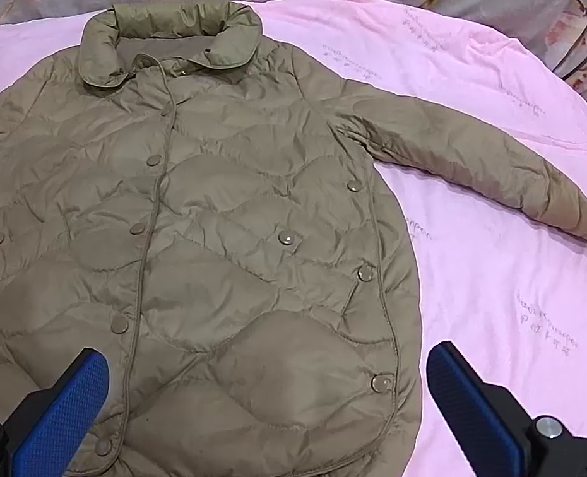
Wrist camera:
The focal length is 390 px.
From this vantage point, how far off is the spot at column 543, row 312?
34.7cm
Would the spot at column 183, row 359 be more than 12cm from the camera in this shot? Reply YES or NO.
YES
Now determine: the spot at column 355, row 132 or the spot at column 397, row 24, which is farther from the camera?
the spot at column 397, row 24
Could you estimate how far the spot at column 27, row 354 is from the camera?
21.4cm
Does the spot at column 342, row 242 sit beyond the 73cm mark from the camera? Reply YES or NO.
NO
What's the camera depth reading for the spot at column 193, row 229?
30.3cm
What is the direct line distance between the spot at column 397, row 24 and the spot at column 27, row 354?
71.0cm
